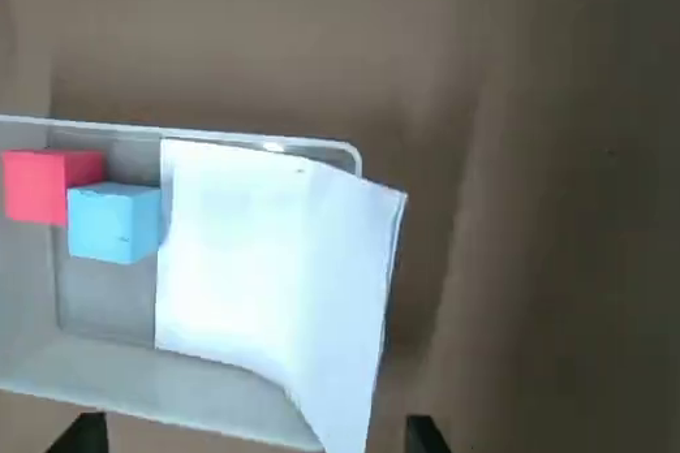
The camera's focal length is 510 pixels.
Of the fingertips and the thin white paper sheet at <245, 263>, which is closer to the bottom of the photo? the fingertips
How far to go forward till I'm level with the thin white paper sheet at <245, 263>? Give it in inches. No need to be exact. 13
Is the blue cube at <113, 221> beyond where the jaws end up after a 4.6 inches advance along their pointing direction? yes
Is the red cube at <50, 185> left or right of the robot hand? left
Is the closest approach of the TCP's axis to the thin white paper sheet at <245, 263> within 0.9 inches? no
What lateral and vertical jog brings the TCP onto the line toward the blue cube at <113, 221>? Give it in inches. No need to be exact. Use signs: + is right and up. (-6, 2)
